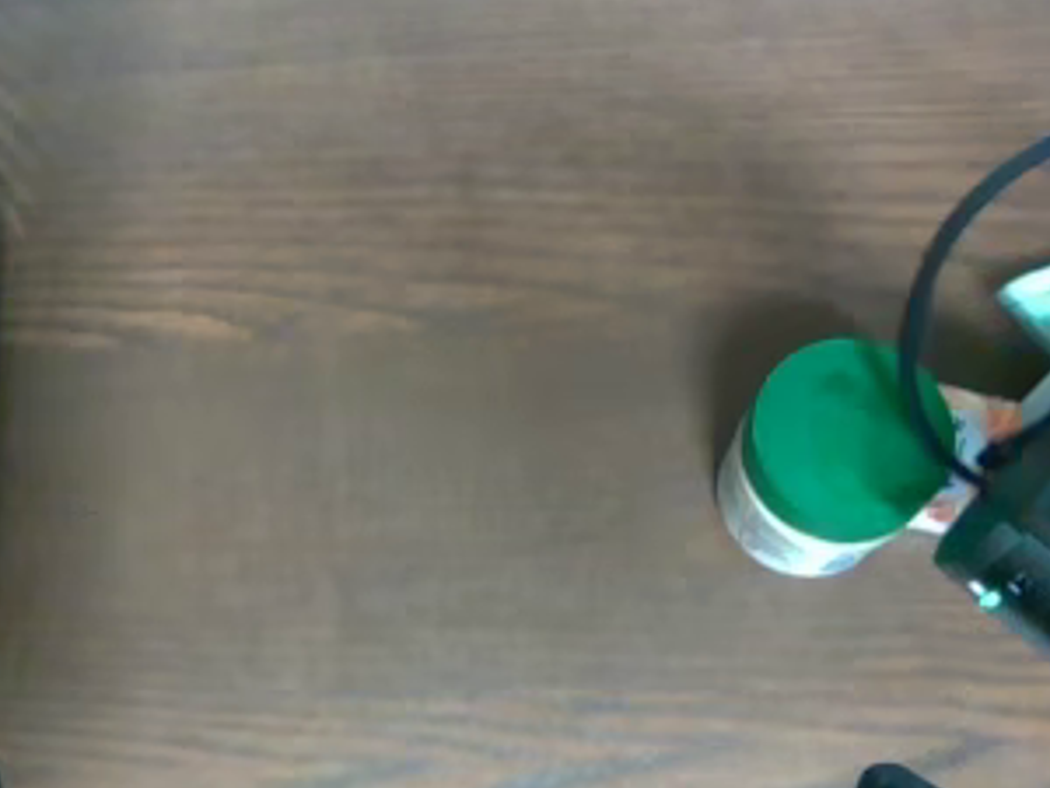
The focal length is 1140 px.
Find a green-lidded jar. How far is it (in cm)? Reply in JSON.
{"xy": [831, 478], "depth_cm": 36.6}
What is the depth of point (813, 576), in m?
0.444
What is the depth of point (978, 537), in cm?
29.8
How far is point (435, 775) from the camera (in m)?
0.433
